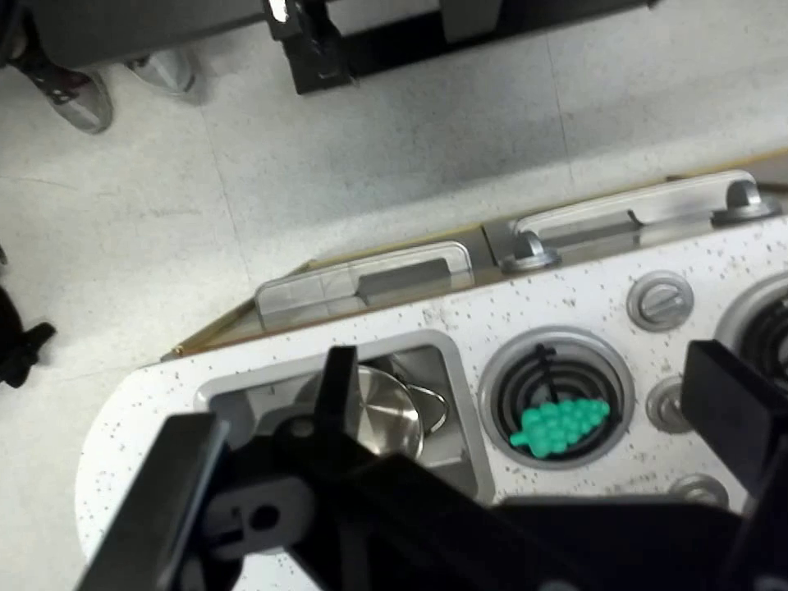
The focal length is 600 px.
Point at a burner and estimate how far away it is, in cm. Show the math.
Position in the image: (556, 366)
Opposite edges: (483, 398), (632, 398)
Size in pixels = 632 - 483 = 149 px
Physical size: about 13.1 cm
Distance from the camera = focal length * physical size / size in pixels = 600 * 13.1 / 149 = 52.8 cm
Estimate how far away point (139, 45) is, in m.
0.376
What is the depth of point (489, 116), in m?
1.038
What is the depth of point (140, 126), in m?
1.108
